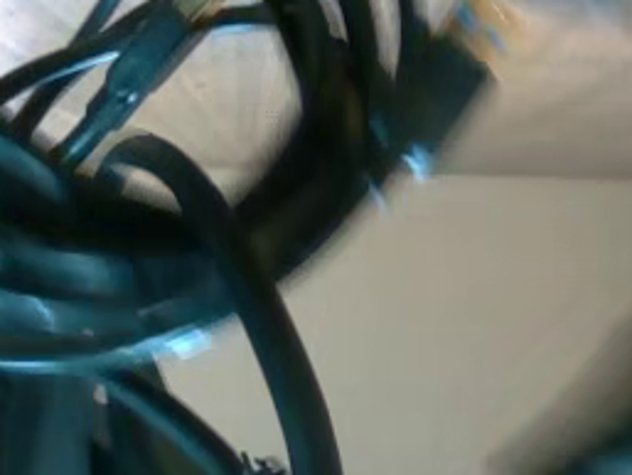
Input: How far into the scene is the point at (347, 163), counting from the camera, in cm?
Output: Depth: 13.0 cm.
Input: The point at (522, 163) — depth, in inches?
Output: It's about 32.1 in away.
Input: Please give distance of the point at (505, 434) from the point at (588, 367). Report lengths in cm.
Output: approx 13.1 cm
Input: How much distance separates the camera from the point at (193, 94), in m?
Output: 0.521 m.
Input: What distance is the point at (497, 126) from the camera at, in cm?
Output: The point at (497, 126) sits about 59.0 cm away.
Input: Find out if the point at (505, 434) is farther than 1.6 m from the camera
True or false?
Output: False.
